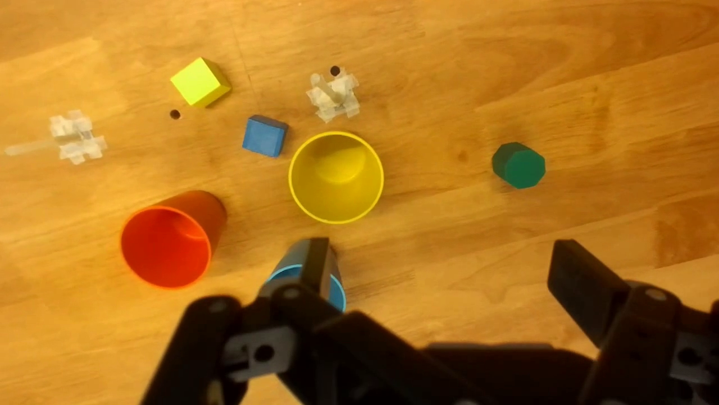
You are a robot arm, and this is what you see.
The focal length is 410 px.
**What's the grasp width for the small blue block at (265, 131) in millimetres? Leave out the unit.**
35

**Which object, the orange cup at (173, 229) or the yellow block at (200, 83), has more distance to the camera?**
orange cup

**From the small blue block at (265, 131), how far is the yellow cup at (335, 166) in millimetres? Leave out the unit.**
79

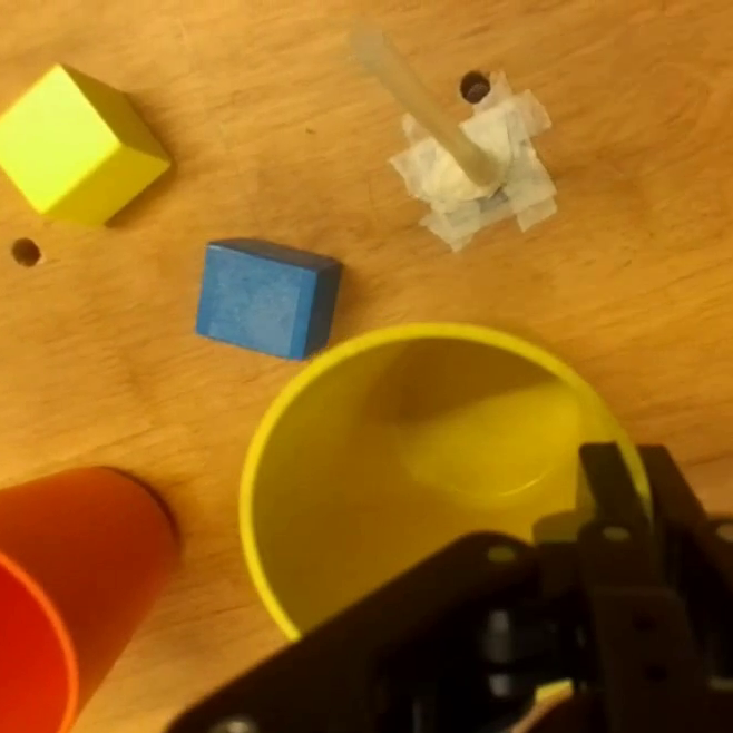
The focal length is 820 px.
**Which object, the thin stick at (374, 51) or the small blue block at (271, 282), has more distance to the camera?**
small blue block

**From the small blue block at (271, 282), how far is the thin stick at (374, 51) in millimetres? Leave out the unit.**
95

